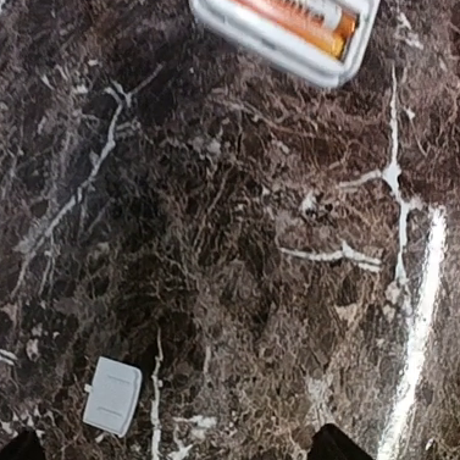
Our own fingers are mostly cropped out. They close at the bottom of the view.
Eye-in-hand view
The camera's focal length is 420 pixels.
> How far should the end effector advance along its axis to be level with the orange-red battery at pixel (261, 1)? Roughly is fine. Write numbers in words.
fifty-nine millimetres
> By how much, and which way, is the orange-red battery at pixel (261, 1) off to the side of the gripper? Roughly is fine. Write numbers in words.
right by twenty-three millimetres
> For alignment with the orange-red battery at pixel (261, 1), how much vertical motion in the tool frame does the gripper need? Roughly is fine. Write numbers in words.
up by one hundred three millimetres
